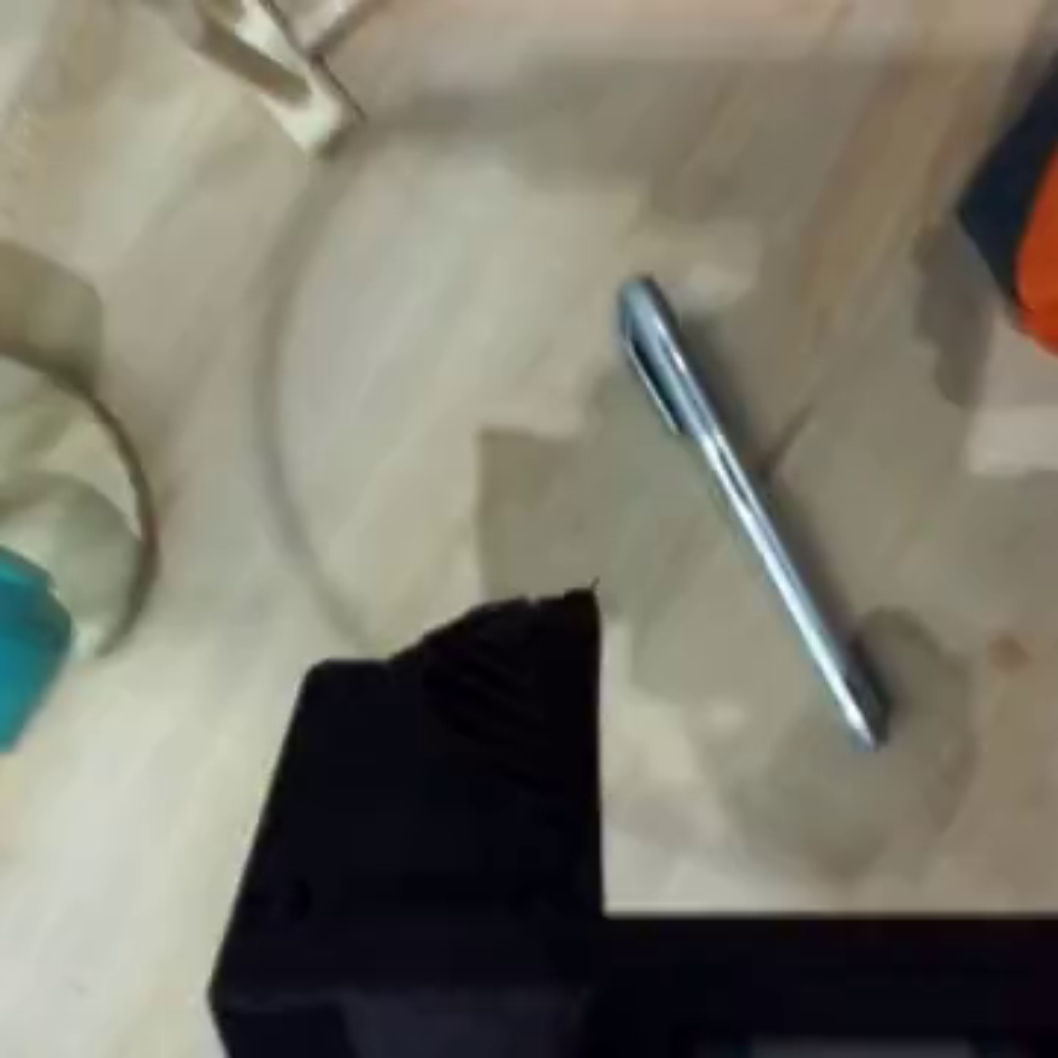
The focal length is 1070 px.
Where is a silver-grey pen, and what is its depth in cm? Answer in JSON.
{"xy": [648, 321], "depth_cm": 27.4}
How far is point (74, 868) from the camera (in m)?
0.333
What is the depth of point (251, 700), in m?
0.317
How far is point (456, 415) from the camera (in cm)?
29.5
